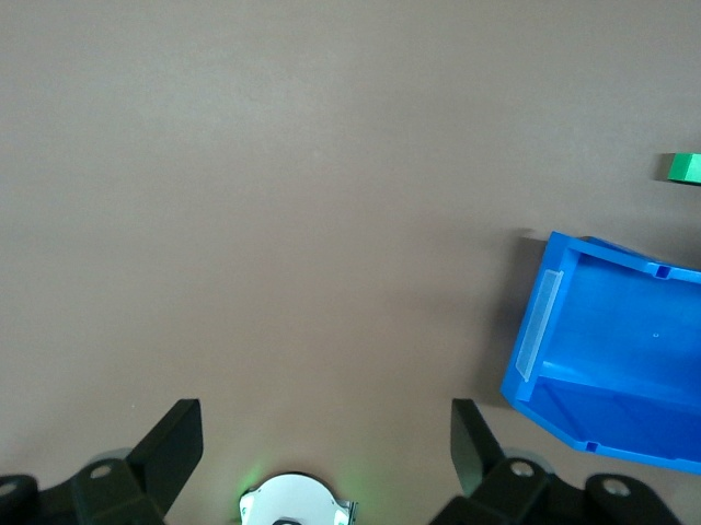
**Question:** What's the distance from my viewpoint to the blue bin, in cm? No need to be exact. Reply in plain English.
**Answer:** The camera is 54 centimeters from the blue bin.

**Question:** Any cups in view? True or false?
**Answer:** false

